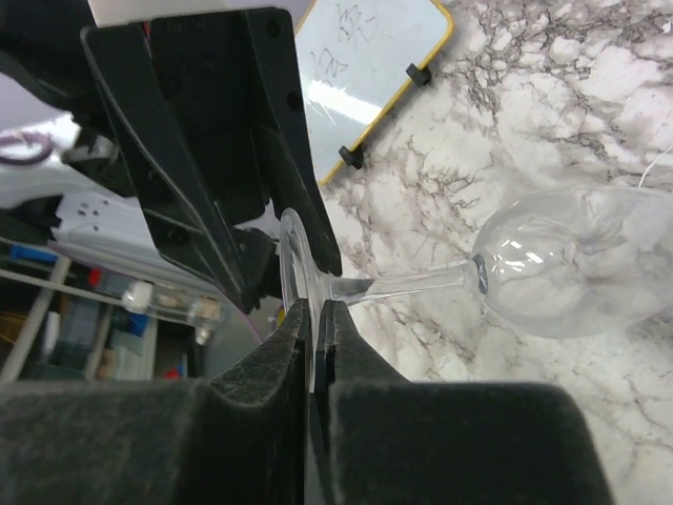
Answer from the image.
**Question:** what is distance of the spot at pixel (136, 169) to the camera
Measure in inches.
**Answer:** ~7.2 inches

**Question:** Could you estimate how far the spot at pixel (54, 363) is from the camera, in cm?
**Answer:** ~220.6 centimetres

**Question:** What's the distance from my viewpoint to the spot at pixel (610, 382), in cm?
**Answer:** ~26.1 centimetres

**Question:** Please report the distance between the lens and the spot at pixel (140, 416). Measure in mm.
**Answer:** ~32 millimetres

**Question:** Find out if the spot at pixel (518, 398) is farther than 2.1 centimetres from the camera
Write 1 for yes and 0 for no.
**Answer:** 1

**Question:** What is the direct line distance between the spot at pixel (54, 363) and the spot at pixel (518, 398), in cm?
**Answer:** ~272.9 centimetres

